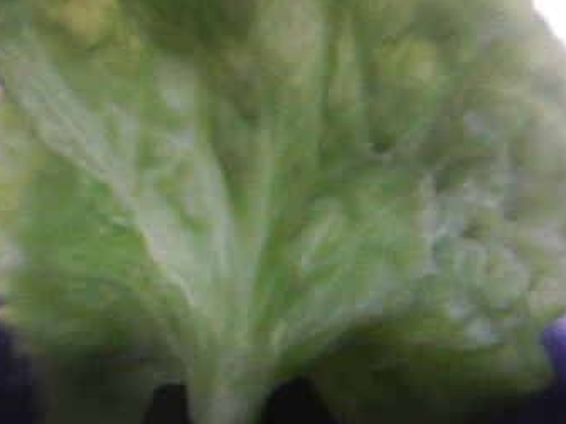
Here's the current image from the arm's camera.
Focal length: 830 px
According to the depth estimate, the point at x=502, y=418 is 12.5 cm from the camera.
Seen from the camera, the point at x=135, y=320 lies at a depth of 11.0 cm.
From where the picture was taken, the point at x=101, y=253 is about 10.8 cm away.
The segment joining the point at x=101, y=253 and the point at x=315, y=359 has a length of 3.1 cm.
